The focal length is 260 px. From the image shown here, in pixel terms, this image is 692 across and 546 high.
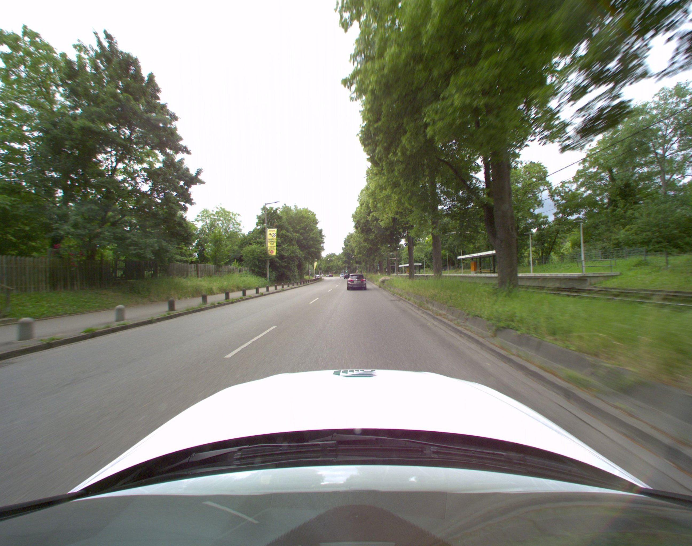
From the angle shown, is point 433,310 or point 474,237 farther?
point 474,237

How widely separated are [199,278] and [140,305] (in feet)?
30.1

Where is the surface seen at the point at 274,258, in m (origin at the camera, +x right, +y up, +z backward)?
(-10.80, 1.86, -36.73)

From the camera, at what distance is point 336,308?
37.8ft

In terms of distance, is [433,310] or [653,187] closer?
[433,310]

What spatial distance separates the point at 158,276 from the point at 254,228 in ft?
77.8

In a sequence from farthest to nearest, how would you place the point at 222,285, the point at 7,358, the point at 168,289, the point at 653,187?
the point at 653,187, the point at 222,285, the point at 168,289, the point at 7,358

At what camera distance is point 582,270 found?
21412mm

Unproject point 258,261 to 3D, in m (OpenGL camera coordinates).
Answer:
(-12.16, 1.29, -33.87)

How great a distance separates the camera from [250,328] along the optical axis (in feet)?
24.7

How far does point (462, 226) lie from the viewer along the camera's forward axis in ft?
36.1

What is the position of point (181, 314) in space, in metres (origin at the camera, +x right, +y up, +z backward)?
(-7.23, -1.84, -11.06)

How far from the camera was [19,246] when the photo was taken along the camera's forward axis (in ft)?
47.5

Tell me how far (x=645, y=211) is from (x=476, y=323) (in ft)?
96.1

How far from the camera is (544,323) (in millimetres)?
4801

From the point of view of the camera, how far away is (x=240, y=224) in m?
41.0

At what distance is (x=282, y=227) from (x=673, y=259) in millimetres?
40799

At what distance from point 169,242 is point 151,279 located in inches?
104

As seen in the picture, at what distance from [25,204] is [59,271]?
707cm

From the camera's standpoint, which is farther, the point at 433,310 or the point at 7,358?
the point at 433,310

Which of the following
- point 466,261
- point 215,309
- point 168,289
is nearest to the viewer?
point 215,309

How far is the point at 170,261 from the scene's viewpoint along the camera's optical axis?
60.2ft

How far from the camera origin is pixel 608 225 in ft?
93.3
